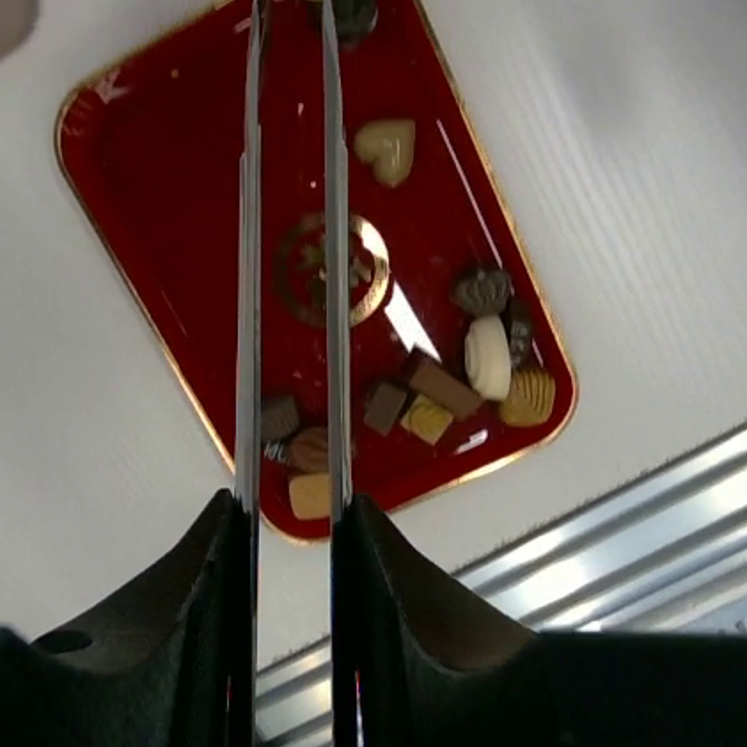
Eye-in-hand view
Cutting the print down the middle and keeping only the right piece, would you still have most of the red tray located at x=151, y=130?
No.
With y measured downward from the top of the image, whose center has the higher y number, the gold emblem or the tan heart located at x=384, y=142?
The gold emblem.
